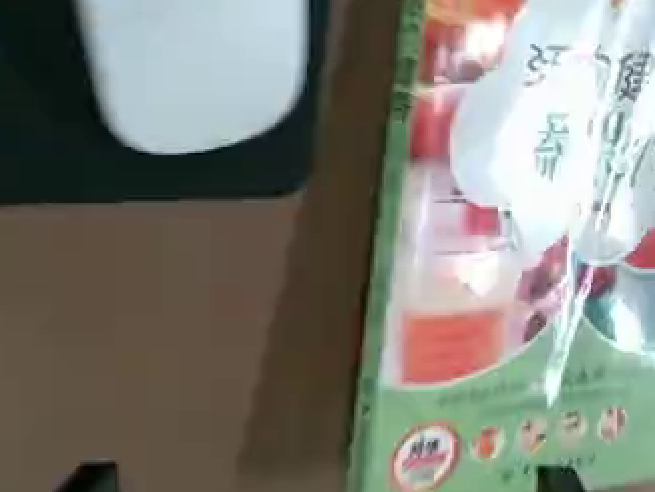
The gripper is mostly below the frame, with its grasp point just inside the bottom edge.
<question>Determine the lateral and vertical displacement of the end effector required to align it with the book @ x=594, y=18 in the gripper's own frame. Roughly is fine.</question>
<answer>right: 84 millimeters, up: 110 millimeters</answer>
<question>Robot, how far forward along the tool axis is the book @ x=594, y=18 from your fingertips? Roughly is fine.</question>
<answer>133 millimeters</answer>
